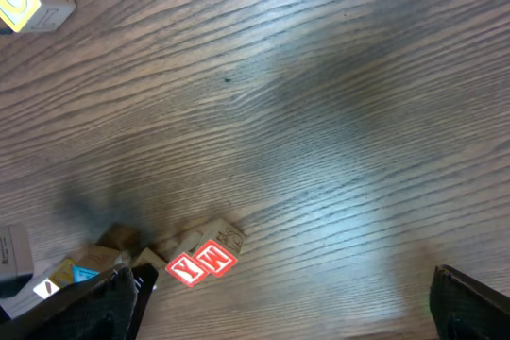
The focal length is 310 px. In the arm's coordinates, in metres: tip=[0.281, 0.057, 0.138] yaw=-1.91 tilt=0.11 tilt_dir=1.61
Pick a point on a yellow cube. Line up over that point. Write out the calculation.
Yellow cube: pixel (30, 15)
Where the gripper would land: (302, 126)
Error right in the image ≈ -0.166 m
Error up in the image ≈ 0.074 m
Image right, in the arm's axes = (cos(yaw), sin(yaw)) = (cos(-1.91), sin(-1.91)) = (-0.333, -0.943)
Image up, in the arm's axes = (-sin(yaw), cos(yaw)) = (0.943, -0.333)
Move = error right * image right + error up * image up = -0.166 * (-0.333, -0.943) + 0.074 * (0.943, -0.333) = (0.125, 0.132) m
Target = tip + move = (0.281, 0.057) + (0.125, 0.132) = (0.406, 0.189) m
Distance to move = sqrt(0.125^2 + 0.132^2) = 0.182 m
Lined up already (within 0.02 m)? 0.182 >= 0.02, so no
